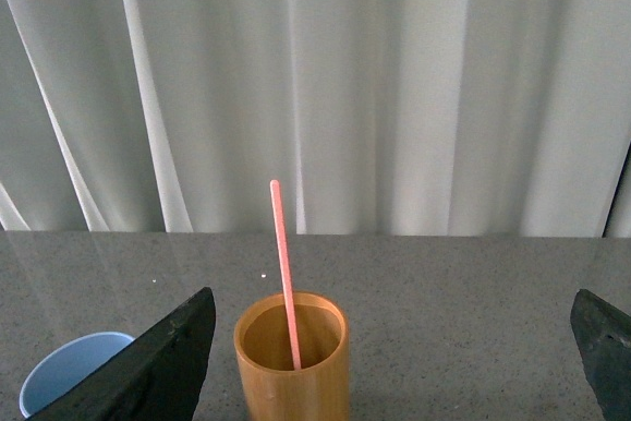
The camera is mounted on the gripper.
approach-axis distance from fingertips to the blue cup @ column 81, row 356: 15.5cm
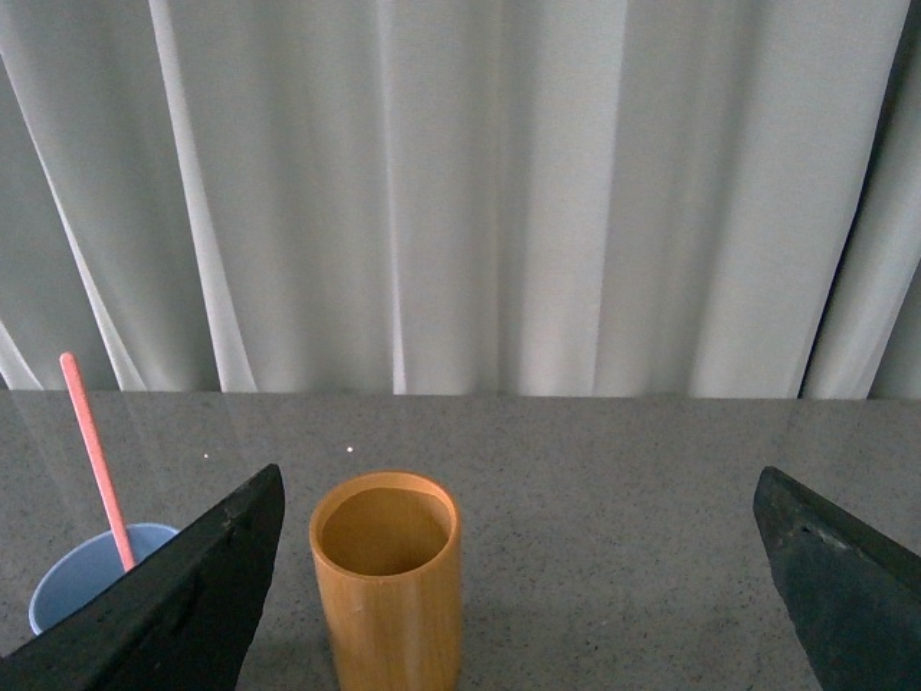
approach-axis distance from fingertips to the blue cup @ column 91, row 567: 14.8cm
